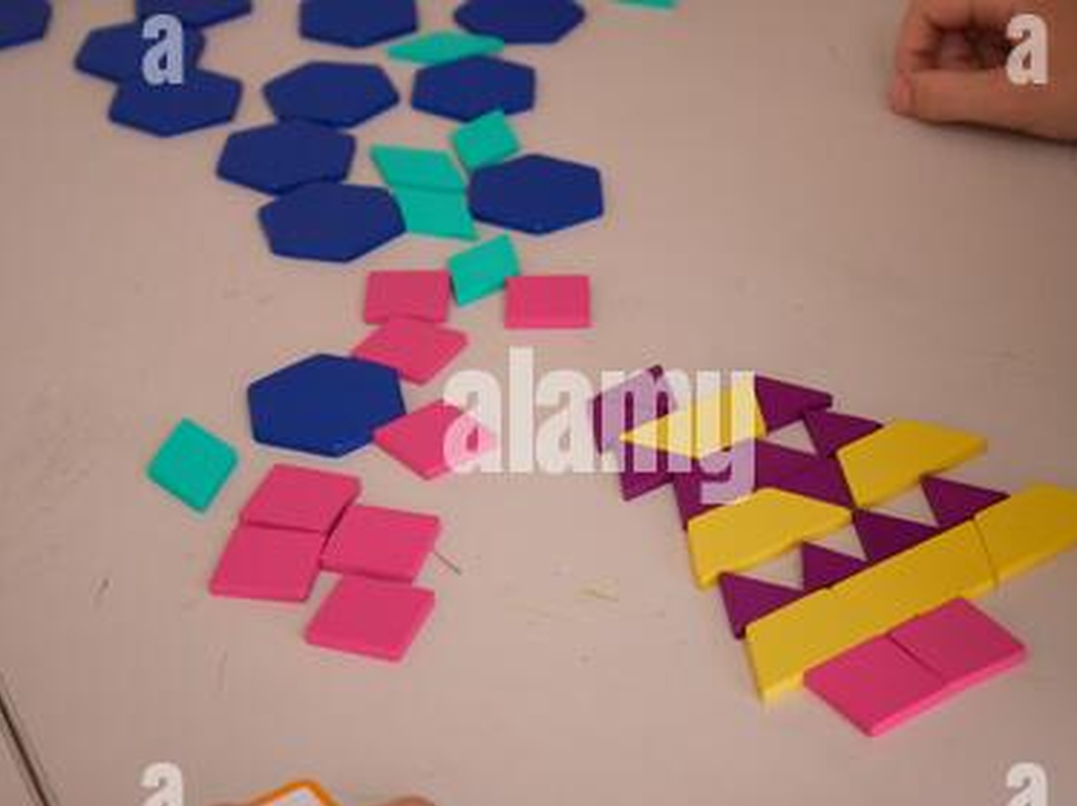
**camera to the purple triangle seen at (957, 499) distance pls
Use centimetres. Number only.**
66.9

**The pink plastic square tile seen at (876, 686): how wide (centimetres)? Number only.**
2.6

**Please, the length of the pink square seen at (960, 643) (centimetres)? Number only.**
3.6

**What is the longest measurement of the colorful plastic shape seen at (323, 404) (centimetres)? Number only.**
4.6

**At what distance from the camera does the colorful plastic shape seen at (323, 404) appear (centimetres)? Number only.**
70.7

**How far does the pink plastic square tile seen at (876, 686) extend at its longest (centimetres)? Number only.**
3.8

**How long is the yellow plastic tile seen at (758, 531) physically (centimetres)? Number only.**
4.5

